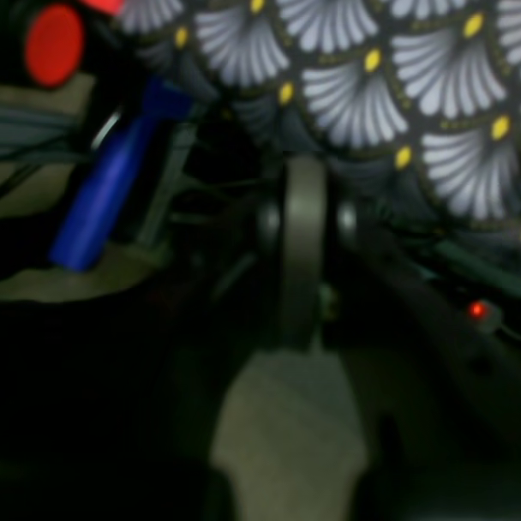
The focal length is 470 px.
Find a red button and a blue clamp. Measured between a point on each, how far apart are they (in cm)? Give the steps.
Red button: at (52, 44), depth: about 13.1 cm
Blue clamp: at (112, 177), depth: about 21.9 cm
Offset in the image plane: about 3.5 cm
Depth offset = 21.9 - 13.1 = 8.8 cm
Straight-line distance = sqrt(offset in the image plane^2 + depth offset^2) = sqrt(3.5^2 + 8.8^2) = 9.5 cm
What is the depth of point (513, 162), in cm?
12.5
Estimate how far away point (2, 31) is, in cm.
12.0
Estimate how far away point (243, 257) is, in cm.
9.2
